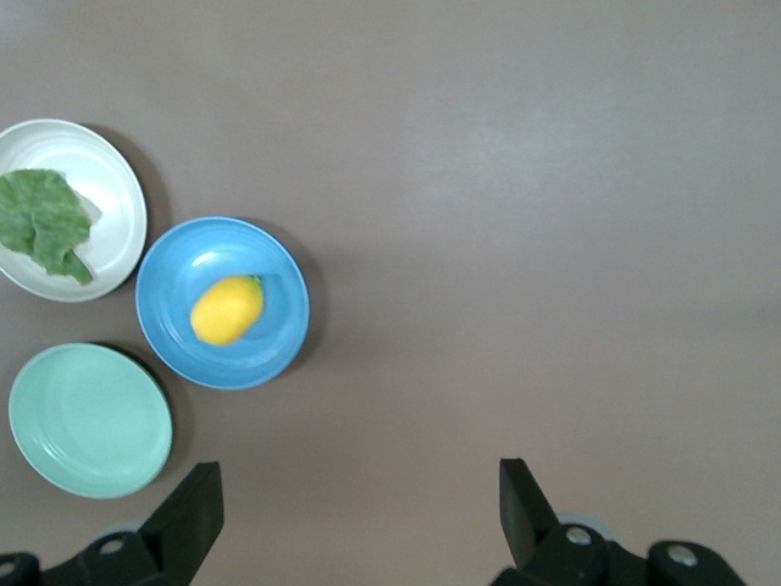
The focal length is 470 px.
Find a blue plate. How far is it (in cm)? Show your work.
Position in the image: (201, 250)
Edge pixels: (183, 224), (262, 382)
Apparent size = sqrt((262 - 183)^2 + (382 - 224)^2) = 177 px
Physical size ≈ 20.1 cm
Depth = focal length * physical size / apparent size = 470 * 20.1 / 177 = 53.4 cm
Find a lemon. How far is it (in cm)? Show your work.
Position in the image: (228, 308)
Edge pixels: (199, 338), (258, 278)
Apparent size = sqrt((258 - 199)^2 + (338 - 278)^2) = 84 px
Physical size ≈ 8.9 cm
Depth = focal length * physical size / apparent size = 470 * 8.9 / 84 = 49.8 cm
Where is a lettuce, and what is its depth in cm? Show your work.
Position in the image: (44, 220)
Edge pixels: (46, 170), (46, 269)
Apparent size = 269 - 170 = 99 px
Physical size ≈ 11.2 cm
Depth = focal length * physical size / apparent size = 470 * 11.2 / 99 = 53.2 cm
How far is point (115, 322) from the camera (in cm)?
57.3
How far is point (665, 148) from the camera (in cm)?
50.2
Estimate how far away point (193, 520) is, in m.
0.127
